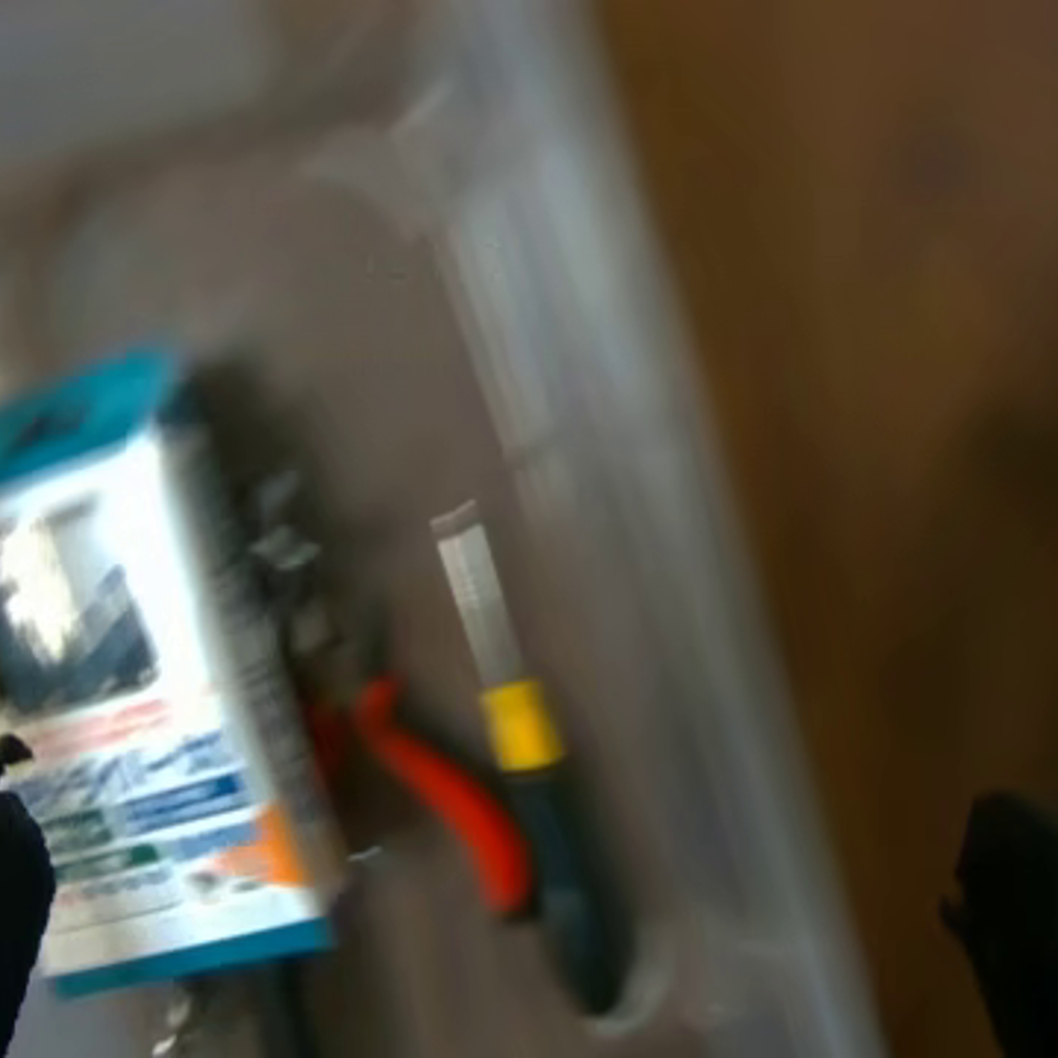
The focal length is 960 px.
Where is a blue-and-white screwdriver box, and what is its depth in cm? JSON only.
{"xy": [95, 618], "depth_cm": 21.1}
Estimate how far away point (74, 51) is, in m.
0.250
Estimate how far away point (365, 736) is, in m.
0.269
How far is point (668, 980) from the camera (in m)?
0.288
